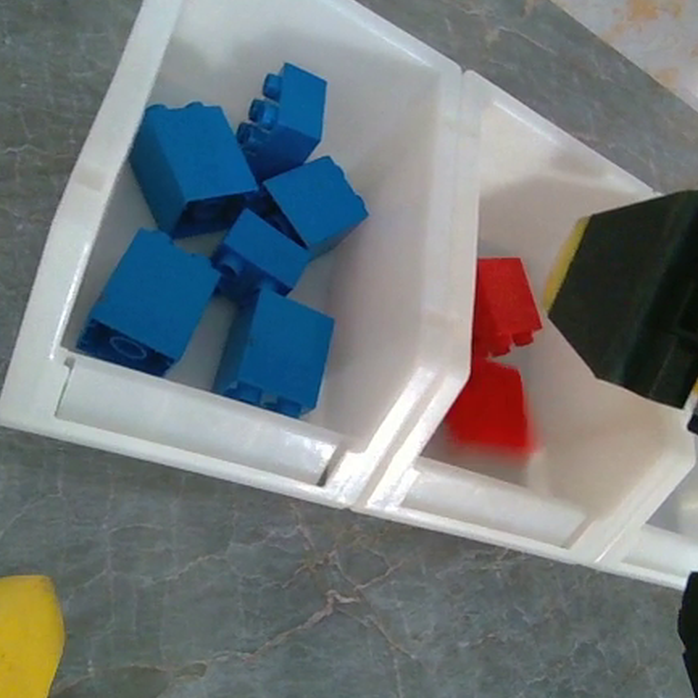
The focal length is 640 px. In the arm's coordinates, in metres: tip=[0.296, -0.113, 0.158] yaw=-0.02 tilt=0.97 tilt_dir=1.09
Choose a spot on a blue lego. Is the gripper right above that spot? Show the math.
Blue lego: pixel (149, 308)
Where the gripper would land: (128, 615)
Error right in the image: about -0.013 m (as if seen from straight overhead; perspective puts the point's pixel right of the landing spot)
Error up in the image: about 0.095 m
Image right, in the arm's axes = (cos(yaw), sin(yaw)) = (cos(-0.02), sin(-0.02)) = (1.000, -0.020)
Image up, in the arm's axes = (-sin(yaw), cos(yaw)) = (0.020, 1.000)
Move = error right * image right + error up * image up = -0.013 * (1.000, -0.020) + 0.095 * (0.020, 1.000) = (-0.011, 0.095) m
Target = tip + move = (0.296, -0.113) + (-0.011, 0.095) = (0.285, -0.018) m
Distance to move = sqrt((-0.011)^2 + 0.095^2) = 0.096 m
Lined up (within 0.02 m)? 0.096 >= 0.02, so no
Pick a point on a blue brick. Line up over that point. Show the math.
Blue brick: pixel (278, 345)
Where the gripper would land: (128, 615)
Error right in the image: about 0.033 m
Error up in the image: about 0.092 m
Image right, in the arm's axes = (cos(yaw), sin(yaw)) = (cos(-0.02), sin(-0.02)) = (1.000, -0.020)
Image up, in the arm's axes = (-sin(yaw), cos(yaw)) = (0.020, 1.000)
Move = error right * image right + error up * image up = 0.033 * (1.000, -0.020) + 0.092 * (0.020, 1.000) = (0.035, 0.091) m
Target = tip + move = (0.296, -0.113) + (0.035, 0.091) = (0.331, -0.022) m
Distance to move = sqrt(0.035^2 + 0.091^2) = 0.097 m
Lined up to begin with (within 0.02 m)? 0.097 >= 0.02, so no
